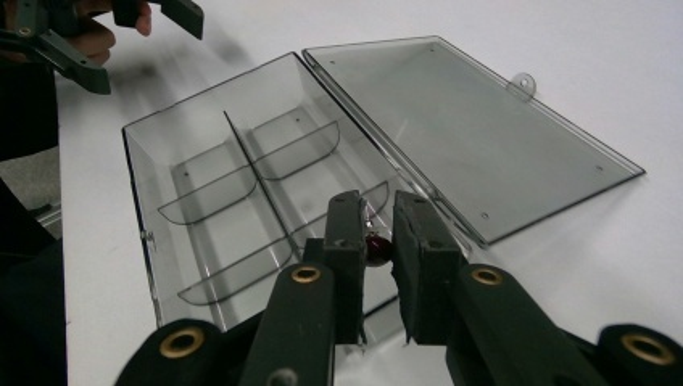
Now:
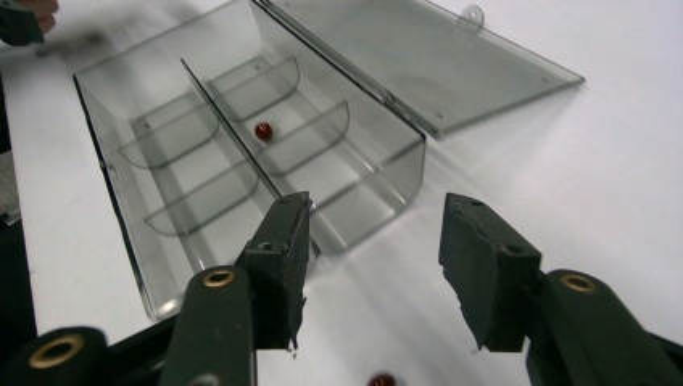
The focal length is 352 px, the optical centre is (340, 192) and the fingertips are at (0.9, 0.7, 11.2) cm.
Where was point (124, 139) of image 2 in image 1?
[164, 189]
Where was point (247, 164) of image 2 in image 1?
[283, 240]
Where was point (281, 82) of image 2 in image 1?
[321, 142]
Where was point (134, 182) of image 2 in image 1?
[170, 244]
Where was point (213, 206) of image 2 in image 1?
[246, 276]
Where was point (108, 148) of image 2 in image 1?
[148, 208]
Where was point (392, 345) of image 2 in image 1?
out of view
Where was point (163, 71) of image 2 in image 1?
[206, 115]
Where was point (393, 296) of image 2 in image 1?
out of view
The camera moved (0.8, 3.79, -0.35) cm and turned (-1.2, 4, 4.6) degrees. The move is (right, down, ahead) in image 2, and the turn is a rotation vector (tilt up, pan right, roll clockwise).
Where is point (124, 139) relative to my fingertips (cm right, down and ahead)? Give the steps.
In image 1: (164, 189)
Lens distortion: small
Without the rotation = (164, 189) rotated by (1.2, -4, -4.6) degrees = (132, 197)
Shift in y = 197 - 139 = 58 px
Pixels from centre = 197 - 192 = 5 px
Depth = (focal length * move down - pixels from centre * move ahead) / shift = (352 * 3.79 - 5 * (-0.35)) / 58 = (1334.08 - (-1.75)) / 58 = 1335.83 / 58 = 23.0 cm
Right of the camera: about -14.3 cm
Down from the camera: about -3.5 cm
From the fingertips = (right, down, depth) - fingertips = (-14.3, -3.5, 23.0) - (0.9, 0.7, 11.2) = (-15.2, -4.2, 11.8) cm
Is that point where the fingertips would close? no
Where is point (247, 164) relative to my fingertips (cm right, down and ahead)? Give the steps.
In image 1: (283, 240)
Lens distortion: small
Without the rotation = (283, 240) rotated by (1.2, -4, -4.6) degrees = (261, 239)
Shift in y = 239 - 164 = 75 px
Pixels from centre = 239 - 192 = 47 px
Depth = (focal length * move down - pixels from centre * move ahead) / shift = (352 * 3.79 - 47 * (-0.35)) / 75 = (1334.08 - (-16.45)) / 75 = 1350.53 / 75 = 18.0 cm
Right of the camera = (x - centre x) * depth / focal length = (247 - 340) * 18.0 / 352 = -4.8 cm
Down from the camera = (y - centre y) * depth / focal length = (164 - 192) * 18.0 / 352 = -1.4 cm
From the fingertips = (right, down, depth) - fingertips = (-4.8, -1.4, 18.0) - (0.9, 0.7, 11.2) = (-5.7, -2.1, 6.8) cm
Is that point where the fingertips would close? no
